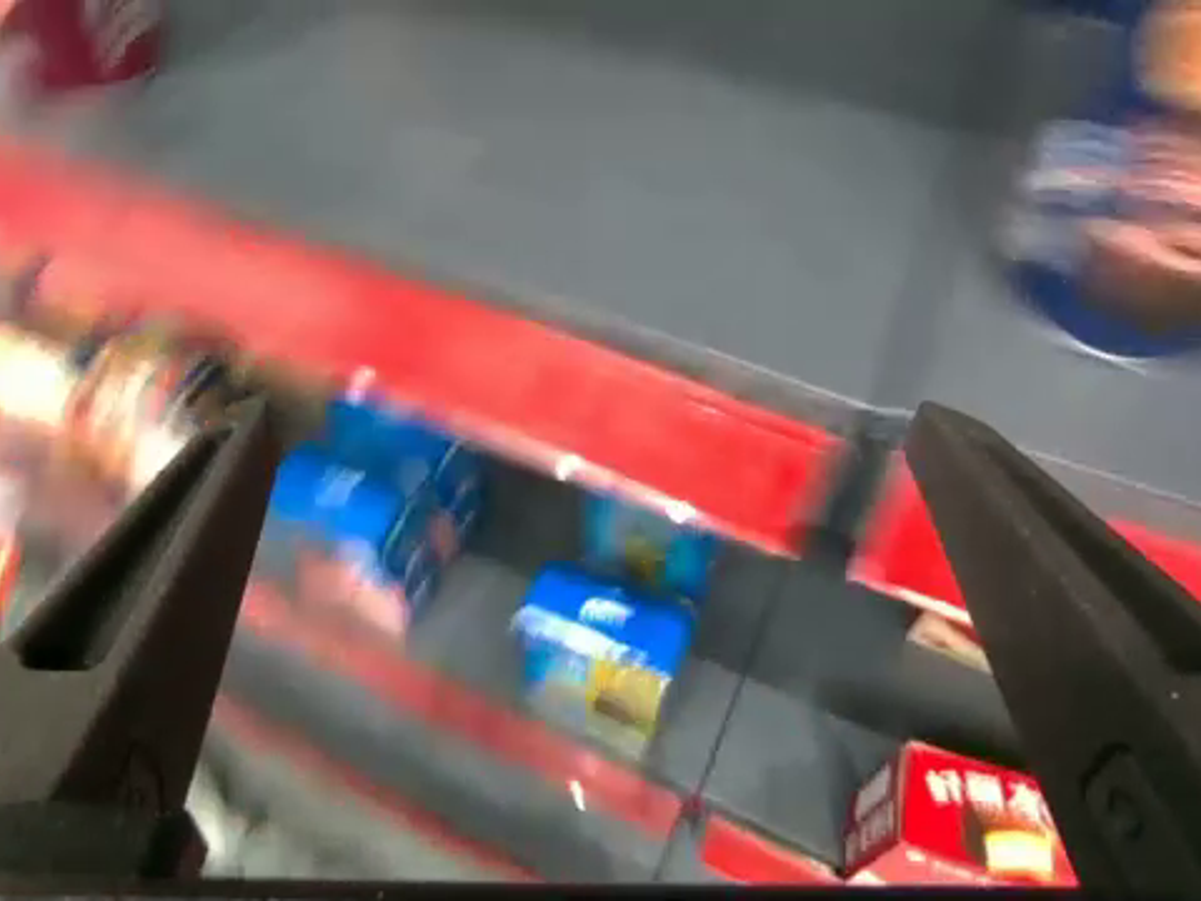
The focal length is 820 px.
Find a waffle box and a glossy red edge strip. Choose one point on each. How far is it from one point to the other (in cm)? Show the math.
Waffle box: at (604, 634), depth ≈ 45.4 cm
Glossy red edge strip: at (549, 396), depth ≈ 24.5 cm
Offset in the image plane ≈ 12.3 cm
Depth offset = 45.4 − 24.5 = 20.9 cm
Total distance = √(offset in the image plane² + depth offset²) = √(12.3² + 20.9²) = 24.3 cm
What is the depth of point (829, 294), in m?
0.238
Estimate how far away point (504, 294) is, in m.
0.248
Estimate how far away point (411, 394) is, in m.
0.267
